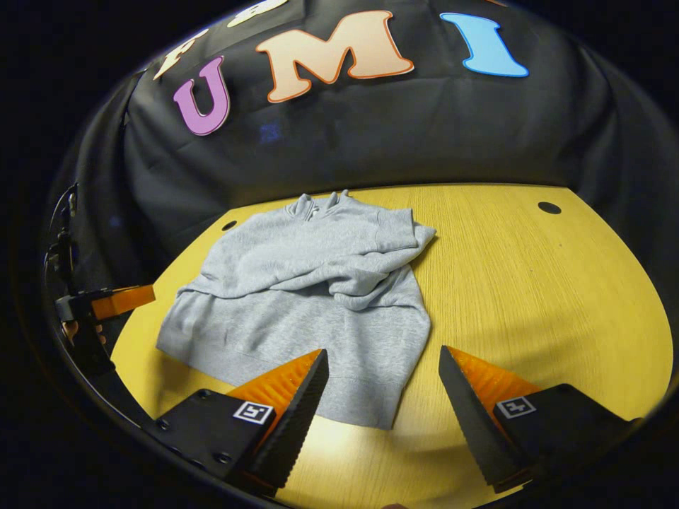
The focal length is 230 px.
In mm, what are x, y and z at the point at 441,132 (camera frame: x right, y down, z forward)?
(222, -330, 419)

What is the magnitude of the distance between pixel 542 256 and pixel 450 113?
407 millimetres

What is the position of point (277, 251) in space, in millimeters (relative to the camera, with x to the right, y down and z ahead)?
(-108, -7, 384)

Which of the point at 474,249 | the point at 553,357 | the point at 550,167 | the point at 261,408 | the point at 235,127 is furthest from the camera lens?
the point at 235,127

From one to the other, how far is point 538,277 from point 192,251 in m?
0.860

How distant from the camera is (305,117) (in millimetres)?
488

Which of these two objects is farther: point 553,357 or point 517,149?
point 517,149

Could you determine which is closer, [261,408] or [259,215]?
[261,408]

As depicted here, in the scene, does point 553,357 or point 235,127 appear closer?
point 553,357

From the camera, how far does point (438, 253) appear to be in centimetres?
31.6

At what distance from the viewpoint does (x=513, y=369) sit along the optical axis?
0.144 meters

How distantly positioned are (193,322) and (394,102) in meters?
0.644

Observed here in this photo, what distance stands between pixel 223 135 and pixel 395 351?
76.8cm

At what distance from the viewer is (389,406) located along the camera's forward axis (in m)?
0.154

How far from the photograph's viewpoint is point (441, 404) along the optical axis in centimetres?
14.7

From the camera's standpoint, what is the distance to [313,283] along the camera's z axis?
0.290 metres

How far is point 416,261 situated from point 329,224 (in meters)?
0.185

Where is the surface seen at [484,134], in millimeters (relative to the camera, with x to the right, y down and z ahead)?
(321, -329, 378)

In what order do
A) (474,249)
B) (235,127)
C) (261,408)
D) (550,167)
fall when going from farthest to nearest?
(235,127)
(550,167)
(474,249)
(261,408)

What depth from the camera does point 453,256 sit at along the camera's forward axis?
30.0 centimetres

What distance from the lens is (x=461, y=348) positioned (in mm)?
188

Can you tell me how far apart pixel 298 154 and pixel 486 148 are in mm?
491

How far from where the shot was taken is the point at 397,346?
0.210 meters
